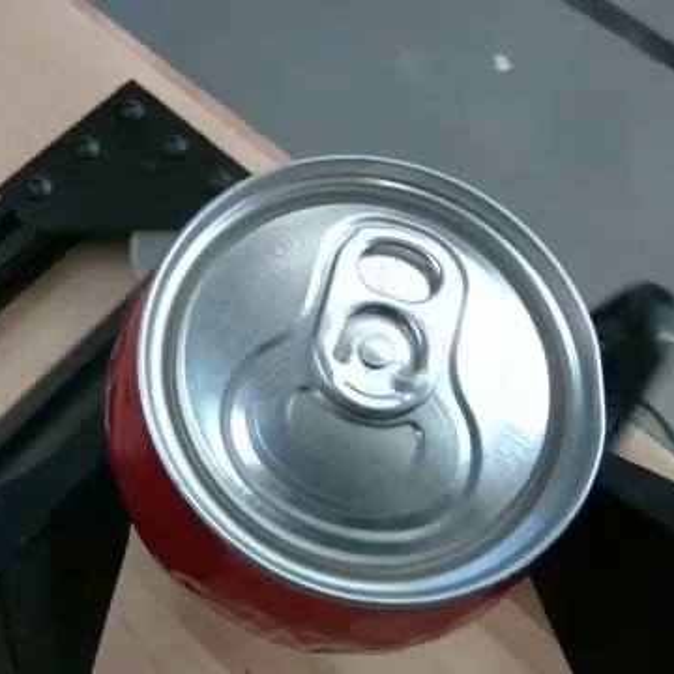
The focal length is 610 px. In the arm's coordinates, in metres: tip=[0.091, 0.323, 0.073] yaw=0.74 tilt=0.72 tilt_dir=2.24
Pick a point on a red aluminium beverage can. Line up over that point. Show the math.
Red aluminium beverage can: at (352, 422)
Spot straight below the gripper: (320, 447)
Error right in the picture ≈ -0.003 m
Error up in the picture ≈ -0.006 m (measured in the arm's xy plane; from this camera angle, the point appears above the landing spot)
Picture right, in the arm's axes = (cos(yaw), sin(yaw)) = (cos(0.74), sin(0.74)) = (0.738, 0.674)
Picture up, in the arm's axes = (-sin(yaw), cos(yaw)) = (-0.674, 0.738)
Move = error right * picture right + error up * picture up = -0.003 * (0.738, 0.674) + (-0.006) * (-0.674, 0.738) = (0.002, -0.006) m
Target = tip + move = (0.091, 0.323) + (0.002, -0.006) = (0.093, 0.317) m
Distance to move = sqrt(0.002^2 + (-0.006)^2) = 0.006 m
Lined up before the move (within 0.02 m)? 0.006 < 0.02, so yes
